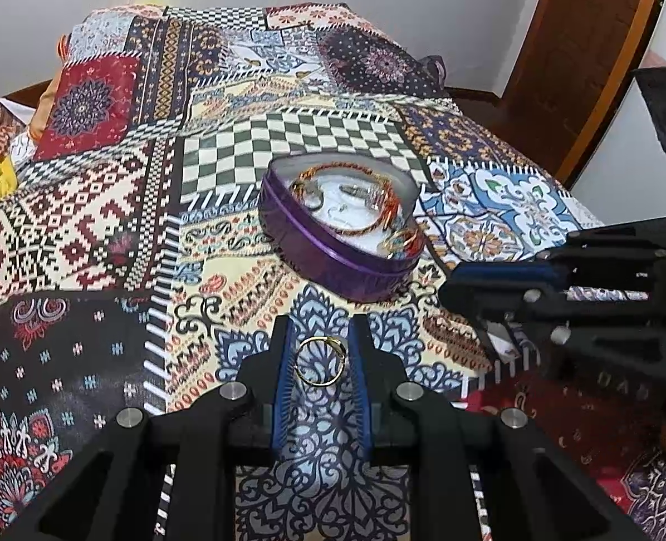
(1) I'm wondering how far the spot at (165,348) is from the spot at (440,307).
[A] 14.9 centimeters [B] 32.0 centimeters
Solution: [A] 14.9 centimeters
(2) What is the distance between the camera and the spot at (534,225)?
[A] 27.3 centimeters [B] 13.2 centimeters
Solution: [A] 27.3 centimeters
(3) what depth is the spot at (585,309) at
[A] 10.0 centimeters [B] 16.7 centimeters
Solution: [A] 10.0 centimeters
